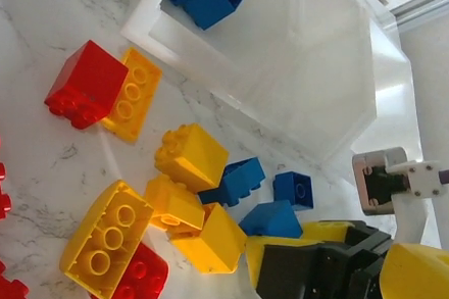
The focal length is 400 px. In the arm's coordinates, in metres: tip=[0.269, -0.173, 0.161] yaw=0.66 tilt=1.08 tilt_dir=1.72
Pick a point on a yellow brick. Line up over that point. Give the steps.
Yellow brick: at (191, 156)
Spot straight below the gripper: (3, 271)
Offset right in the picture ≈ 0.113 m
Offset up in the picture ≈ 0.079 m
Picture right, in the arm's axes = (cos(yaw), sin(yaw)) = (cos(0.66), sin(0.66)) = (0.790, 0.613)
Picture up, in the arm's axes = (-sin(yaw), cos(yaw)) = (-0.613, 0.790)
Move = offset right × picture right + offset up × picture up = 0.113 × (0.790, 0.613) + 0.079 × (-0.613, 0.790) = (0.041, 0.132) m
Target = tip + move = (0.269, -0.173) + (0.041, 0.132) = (0.310, -0.041) m
Distance to move = √(0.041² + 0.132²) = 0.138 m
Already lined up (within 0.02 m)? 0.138 ≥ 0.02, so no
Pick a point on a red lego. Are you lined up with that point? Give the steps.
Red lego: at (84, 92)
Spot straight below the gripper: (3, 271)
Offset right in the picture ≈ 0.029 m
Offset up in the picture ≈ 0.100 m
Picture right, in the arm's axes = (cos(yaw), sin(yaw)) = (cos(0.66), sin(0.66)) = (0.790, 0.613)
Picture up, in the arm's axes = (-sin(yaw), cos(yaw)) = (-0.613, 0.790)
Move = offset right × picture right + offset up × picture up = 0.029 × (0.790, 0.613) + 0.100 × (-0.613, 0.790) = (-0.038, 0.097) m
Target = tip + move = (0.269, -0.173) + (-0.038, 0.097) = (0.231, -0.076) m
Distance to move = √((-0.038)² + 0.097²) = 0.104 m
Lined up (within 0.02 m)? 0.104 ≥ 0.02, so no
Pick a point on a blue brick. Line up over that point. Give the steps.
Blue brick: at (293, 187)
Spot straight below the gripper: (3, 271)
Offset right in the picture ≈ 0.245 m
Offset up in the picture ≈ 0.081 m
Picture right, in the arm's axes = (cos(yaw), sin(yaw)) = (cos(0.66), sin(0.66)) = (0.790, 0.613)
Picture up, in the arm's axes = (-sin(yaw), cos(yaw)) = (-0.613, 0.790)
Move = offset right × picture right + offset up × picture up = 0.245 × (0.790, 0.613) + 0.081 × (-0.613, 0.790) = (0.144, 0.214) m
Target = tip + move = (0.269, -0.173) + (0.144, 0.214) = (0.413, 0.041) m
Distance to move = √(0.144² + 0.214²) = 0.258 m
Already lined up (within 0.02 m)? 0.258 ≥ 0.02, so no
